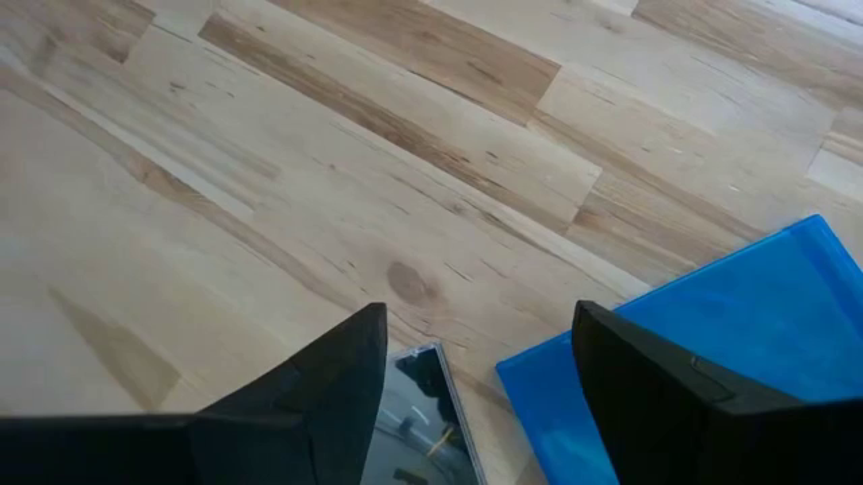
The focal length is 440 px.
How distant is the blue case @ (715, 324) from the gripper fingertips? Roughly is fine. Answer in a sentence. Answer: The straight-line distance between the gripper tips and the blue case @ (715, 324) is 6 in.
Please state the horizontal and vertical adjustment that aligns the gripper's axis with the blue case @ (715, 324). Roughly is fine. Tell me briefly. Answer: You'd move 5 in right and 2 in down.
